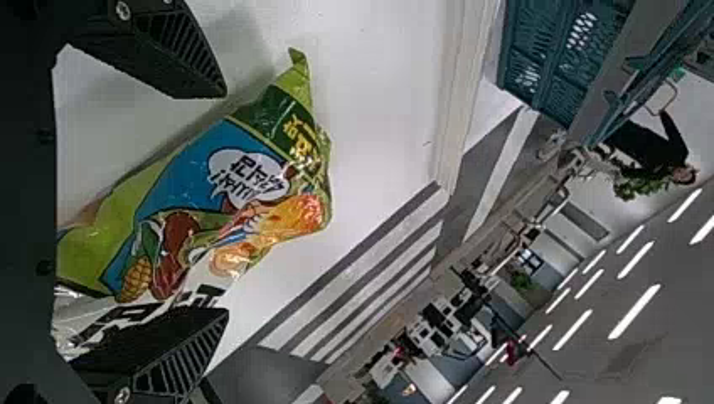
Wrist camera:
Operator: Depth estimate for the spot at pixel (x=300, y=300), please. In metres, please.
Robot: It's roughly 2.915 m from the lens.
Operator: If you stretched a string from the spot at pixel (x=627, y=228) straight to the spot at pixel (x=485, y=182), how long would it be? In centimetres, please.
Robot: Around 923.7 cm, point to point.
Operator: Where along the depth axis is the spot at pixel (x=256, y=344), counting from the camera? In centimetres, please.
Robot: I'd say 292.3 cm.
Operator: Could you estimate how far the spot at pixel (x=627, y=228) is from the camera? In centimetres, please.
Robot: Close to 1099.0 cm.
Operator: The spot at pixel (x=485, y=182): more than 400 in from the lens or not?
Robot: No
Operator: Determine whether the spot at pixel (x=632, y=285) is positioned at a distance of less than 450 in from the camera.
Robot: Yes
